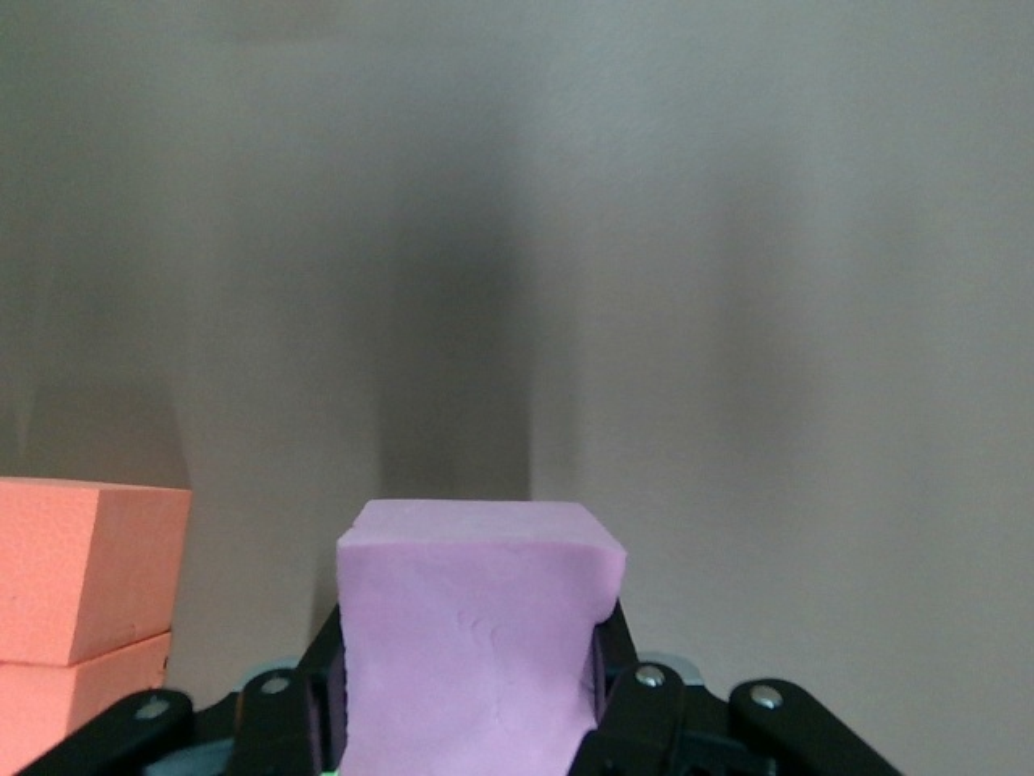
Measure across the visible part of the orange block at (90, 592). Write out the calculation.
Physical size ≈ 5.9 cm
Edge pixels: (88, 657), (95, 484)
Size in pixels = √((95 − 88)² + (657 − 484)²) = 173 px
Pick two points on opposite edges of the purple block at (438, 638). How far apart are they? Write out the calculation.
Physical size ≈ 5.2 cm
Edge pixels: (344, 638), (590, 638)
Size in pixels = 590 − 344 = 246 px
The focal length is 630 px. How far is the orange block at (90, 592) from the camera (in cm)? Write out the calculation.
Depth = focal length × physical size / size in pixels = 630 × 5.9 / 173 = 21.5 cm
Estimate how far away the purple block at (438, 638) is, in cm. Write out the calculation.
Depth = focal length × physical size / size in pixels = 630 × 5.2 / 246 = 13.3 cm
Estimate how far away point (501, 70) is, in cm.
31.7
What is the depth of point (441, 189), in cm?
30.5
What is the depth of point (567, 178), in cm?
30.7
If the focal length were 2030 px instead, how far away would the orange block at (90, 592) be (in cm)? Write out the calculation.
Depth = focal length × physical size / size in pixels = 2030 × 5.9 / 173 = 69.2 cm
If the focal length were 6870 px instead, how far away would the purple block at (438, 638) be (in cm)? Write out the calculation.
Depth = focal length × physical size / size in pixels = 6870 × 5.2 / 246 = 145.2 cm
